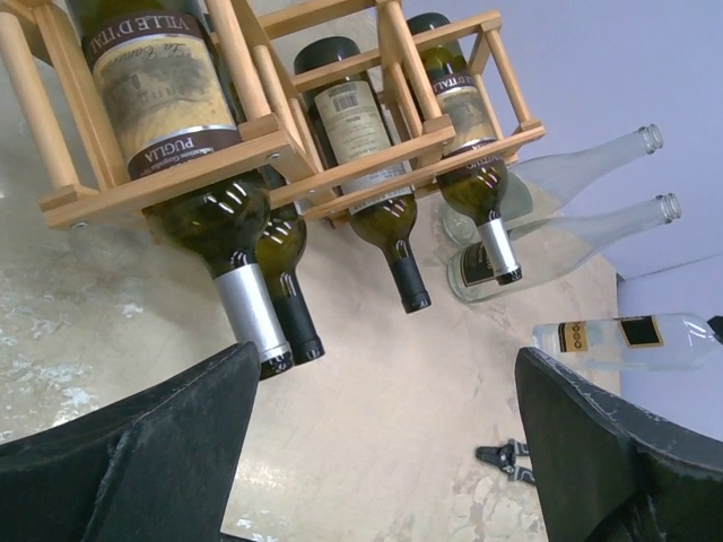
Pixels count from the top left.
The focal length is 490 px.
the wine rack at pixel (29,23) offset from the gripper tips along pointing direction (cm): 19
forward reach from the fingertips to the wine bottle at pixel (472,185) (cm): 32
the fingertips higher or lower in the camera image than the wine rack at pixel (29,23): lower
